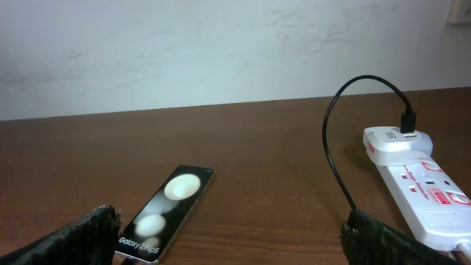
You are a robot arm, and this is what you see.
Prompt: how far forward must the claw go to be level with the phone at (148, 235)
I need it in m.
Response: 0.144

Prompt: To center the gripper on the phone, go left or right?
Response: left

Prompt: up or down in the cam view to aim at the phone
Response: down

